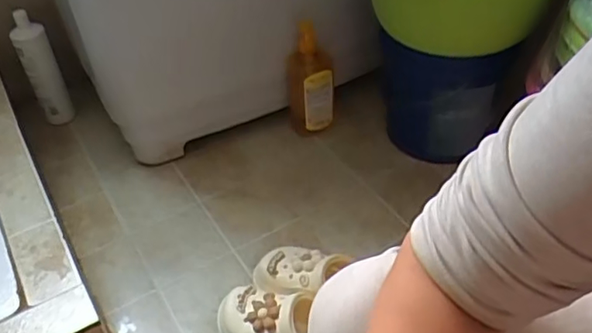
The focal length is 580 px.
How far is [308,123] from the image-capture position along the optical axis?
1.17 m

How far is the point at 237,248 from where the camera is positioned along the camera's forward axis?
1.04 metres

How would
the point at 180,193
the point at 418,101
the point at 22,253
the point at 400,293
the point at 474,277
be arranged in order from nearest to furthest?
the point at 474,277 → the point at 400,293 → the point at 22,253 → the point at 418,101 → the point at 180,193

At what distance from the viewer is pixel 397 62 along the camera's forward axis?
1.19m

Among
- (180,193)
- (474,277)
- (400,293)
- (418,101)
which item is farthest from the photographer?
(180,193)

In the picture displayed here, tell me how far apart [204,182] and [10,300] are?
444mm

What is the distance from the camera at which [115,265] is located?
1059 mm

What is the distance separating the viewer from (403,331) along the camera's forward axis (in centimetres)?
34.4

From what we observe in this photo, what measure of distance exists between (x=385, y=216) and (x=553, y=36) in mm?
420

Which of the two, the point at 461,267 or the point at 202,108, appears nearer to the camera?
the point at 461,267

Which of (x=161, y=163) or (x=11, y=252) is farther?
(x=161, y=163)

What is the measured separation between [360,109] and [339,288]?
31.86 inches

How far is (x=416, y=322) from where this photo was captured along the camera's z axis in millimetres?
343

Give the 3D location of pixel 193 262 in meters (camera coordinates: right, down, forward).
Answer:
(-0.186, 0.174, 1.047)

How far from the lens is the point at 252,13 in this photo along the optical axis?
817 mm

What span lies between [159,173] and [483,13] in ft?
2.33

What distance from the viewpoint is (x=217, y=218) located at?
3.624 feet

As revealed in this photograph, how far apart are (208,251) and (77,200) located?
33.7cm

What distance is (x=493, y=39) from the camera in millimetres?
924

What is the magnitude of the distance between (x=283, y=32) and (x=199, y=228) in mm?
402

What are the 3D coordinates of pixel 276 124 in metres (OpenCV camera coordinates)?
(-0.042, -0.090, 1.224)

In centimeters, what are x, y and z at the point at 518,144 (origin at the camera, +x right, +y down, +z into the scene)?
(11.5, -1.1, 29.7)
